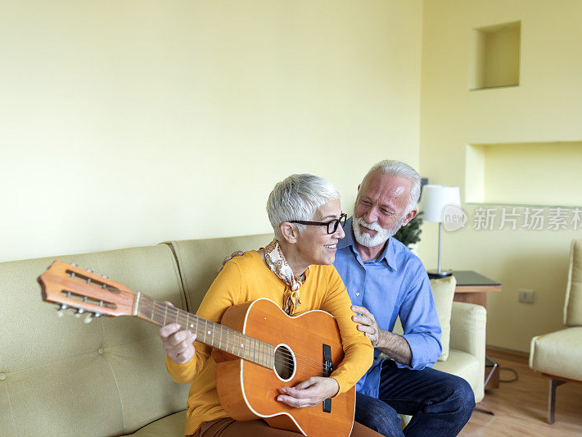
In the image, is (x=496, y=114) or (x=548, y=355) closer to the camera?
(x=548, y=355)

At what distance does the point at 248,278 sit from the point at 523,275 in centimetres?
309

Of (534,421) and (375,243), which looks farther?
(534,421)

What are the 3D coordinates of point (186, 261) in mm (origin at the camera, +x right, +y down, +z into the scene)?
(-403, 167, 2161)

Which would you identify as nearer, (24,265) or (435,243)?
(24,265)

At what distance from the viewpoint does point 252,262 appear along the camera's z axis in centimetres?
173

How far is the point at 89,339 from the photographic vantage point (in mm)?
1823

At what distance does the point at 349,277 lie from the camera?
215cm

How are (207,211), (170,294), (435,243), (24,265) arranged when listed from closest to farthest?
(24,265)
(170,294)
(207,211)
(435,243)

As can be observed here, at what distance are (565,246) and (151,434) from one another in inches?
128

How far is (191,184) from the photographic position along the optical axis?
107 inches

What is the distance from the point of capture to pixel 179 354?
4.52ft

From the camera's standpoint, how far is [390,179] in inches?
86.1

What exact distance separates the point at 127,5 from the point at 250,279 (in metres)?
1.44

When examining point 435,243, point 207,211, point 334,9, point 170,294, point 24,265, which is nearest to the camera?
point 24,265

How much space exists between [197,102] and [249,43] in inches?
20.3

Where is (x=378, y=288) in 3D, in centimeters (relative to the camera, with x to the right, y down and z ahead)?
(33, 27, 214)

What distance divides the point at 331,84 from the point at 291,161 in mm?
664

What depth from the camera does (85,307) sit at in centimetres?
107

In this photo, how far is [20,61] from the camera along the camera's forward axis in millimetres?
2058

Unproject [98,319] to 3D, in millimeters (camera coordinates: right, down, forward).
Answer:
(-636, 333, 1859)

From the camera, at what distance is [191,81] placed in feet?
8.89

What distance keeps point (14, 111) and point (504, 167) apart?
3.57 metres
